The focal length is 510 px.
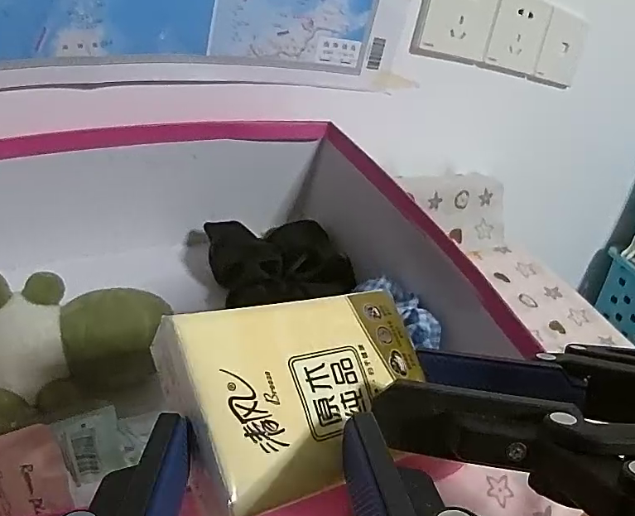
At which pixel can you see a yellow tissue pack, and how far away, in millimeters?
(292,389), 123 millimeters

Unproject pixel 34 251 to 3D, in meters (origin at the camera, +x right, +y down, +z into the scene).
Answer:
(-0.198, -0.007, 0.321)

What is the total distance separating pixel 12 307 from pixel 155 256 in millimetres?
145

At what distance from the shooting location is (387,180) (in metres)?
0.327

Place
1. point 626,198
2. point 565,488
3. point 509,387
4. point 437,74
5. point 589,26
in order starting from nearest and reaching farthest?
point 565,488, point 509,387, point 437,74, point 589,26, point 626,198

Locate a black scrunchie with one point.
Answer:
[276, 265]

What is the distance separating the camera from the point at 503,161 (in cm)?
55.9

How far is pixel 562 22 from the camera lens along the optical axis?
463 mm

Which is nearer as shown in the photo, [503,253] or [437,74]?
[437,74]

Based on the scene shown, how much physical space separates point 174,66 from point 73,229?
13.4 cm

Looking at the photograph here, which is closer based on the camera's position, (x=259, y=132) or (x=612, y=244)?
(x=259, y=132)

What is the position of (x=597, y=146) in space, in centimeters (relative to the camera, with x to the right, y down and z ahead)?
(39.9, -16.3, 63.7)

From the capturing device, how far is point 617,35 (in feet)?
1.706

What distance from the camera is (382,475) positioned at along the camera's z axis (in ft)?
0.303

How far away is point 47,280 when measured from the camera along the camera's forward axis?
0.242m

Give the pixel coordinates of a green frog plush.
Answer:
(56, 339)

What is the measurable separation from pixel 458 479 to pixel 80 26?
0.370 meters

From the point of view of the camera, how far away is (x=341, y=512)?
229 millimetres

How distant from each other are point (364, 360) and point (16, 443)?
160mm

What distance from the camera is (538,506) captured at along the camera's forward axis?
0.275m
